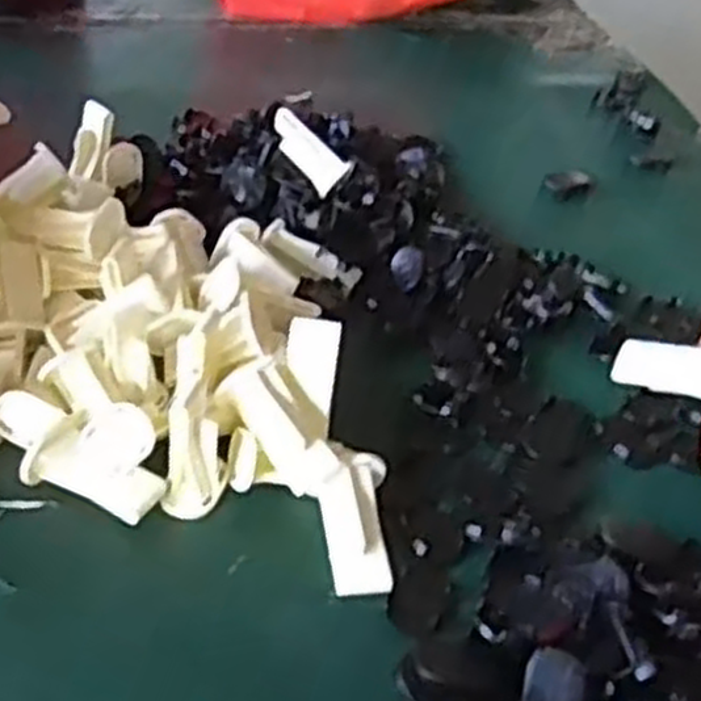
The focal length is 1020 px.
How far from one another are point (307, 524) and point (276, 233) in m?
0.27

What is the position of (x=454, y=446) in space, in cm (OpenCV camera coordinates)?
(6.4, 5.9, 65.0)

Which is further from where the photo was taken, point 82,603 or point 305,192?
point 305,192

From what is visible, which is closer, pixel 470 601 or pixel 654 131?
pixel 470 601

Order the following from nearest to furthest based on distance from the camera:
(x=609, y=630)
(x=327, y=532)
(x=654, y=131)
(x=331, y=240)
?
(x=609, y=630)
(x=327, y=532)
(x=331, y=240)
(x=654, y=131)

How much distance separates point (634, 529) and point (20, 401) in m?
0.37

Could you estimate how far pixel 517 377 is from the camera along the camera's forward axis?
2.314ft

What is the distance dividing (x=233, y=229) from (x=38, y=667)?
0.36 m

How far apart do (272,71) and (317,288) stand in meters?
0.47

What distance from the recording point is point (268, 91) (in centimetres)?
112.1

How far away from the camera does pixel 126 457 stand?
1.858 ft

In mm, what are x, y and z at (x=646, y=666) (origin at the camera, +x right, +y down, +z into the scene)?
(139, 149, 509)

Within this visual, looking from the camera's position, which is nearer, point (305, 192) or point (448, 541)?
point (448, 541)

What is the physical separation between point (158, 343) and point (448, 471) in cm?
20.2

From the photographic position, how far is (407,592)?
1.834 feet

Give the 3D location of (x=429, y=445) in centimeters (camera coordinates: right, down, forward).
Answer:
(4.9, 5.9, 64.8)

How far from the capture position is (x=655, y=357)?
63.1 cm

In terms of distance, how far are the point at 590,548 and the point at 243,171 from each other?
16.48 inches

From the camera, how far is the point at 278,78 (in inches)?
44.39

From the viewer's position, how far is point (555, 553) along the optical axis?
1.909 ft

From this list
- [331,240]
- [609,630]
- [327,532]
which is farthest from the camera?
[331,240]

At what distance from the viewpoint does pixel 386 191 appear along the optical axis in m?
0.84

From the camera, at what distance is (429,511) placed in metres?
0.61
